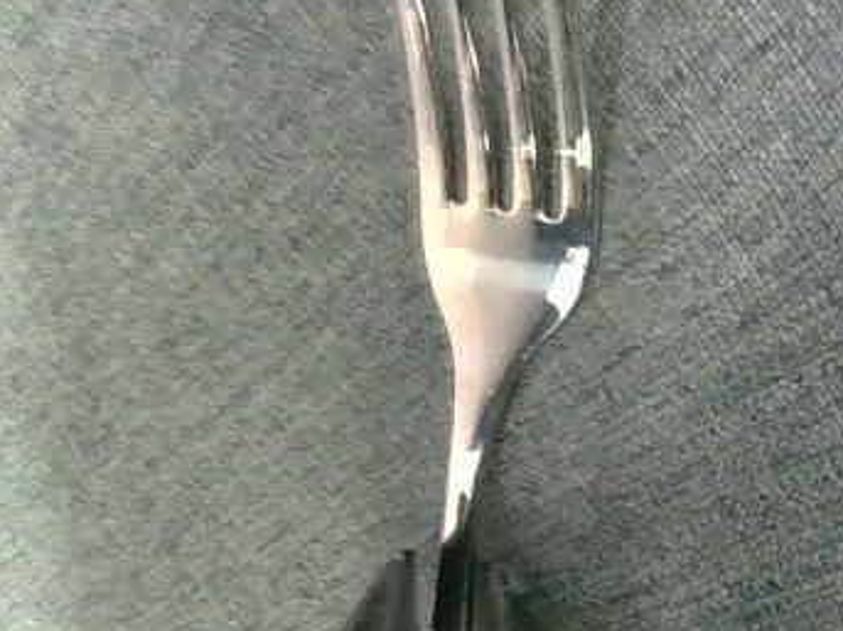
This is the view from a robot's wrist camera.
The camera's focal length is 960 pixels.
| sideways alignment to the silver fork (inches) | right 0.3 |
| the silver fork along-axis offset from the jaw tips (inches) | 1.1 |
